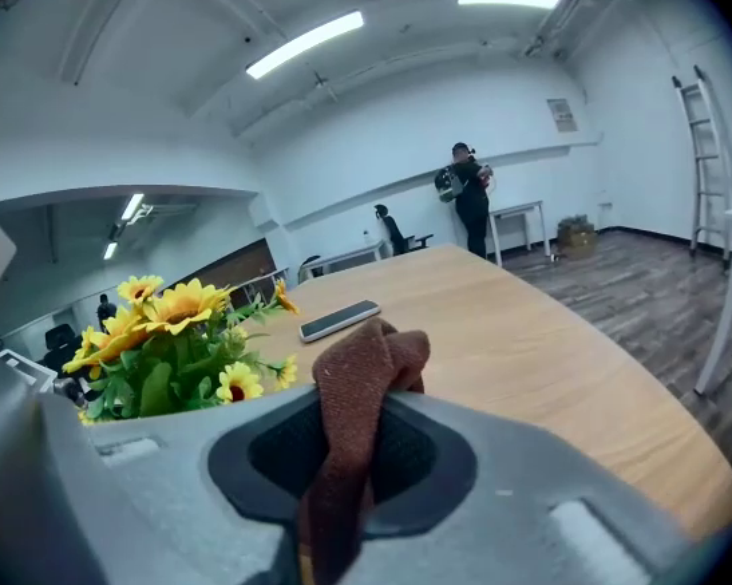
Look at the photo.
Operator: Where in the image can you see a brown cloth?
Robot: (352, 435)
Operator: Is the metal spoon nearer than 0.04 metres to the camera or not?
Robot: no metal spoon in this image
